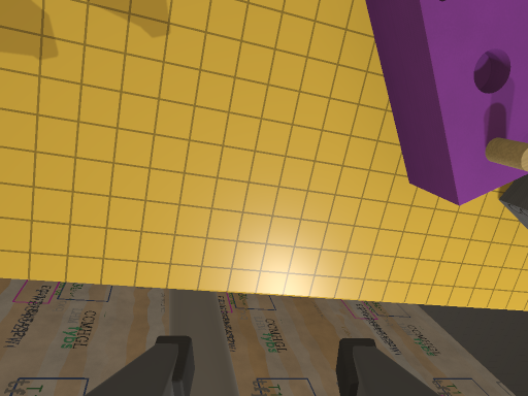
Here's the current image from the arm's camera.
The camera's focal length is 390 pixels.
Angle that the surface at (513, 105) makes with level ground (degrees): 0 deg
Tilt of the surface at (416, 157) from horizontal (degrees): 90 deg
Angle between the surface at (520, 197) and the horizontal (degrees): 90 deg
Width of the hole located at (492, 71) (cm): 2cm
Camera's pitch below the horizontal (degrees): 68 deg
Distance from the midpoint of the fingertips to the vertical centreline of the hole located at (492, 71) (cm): 15cm
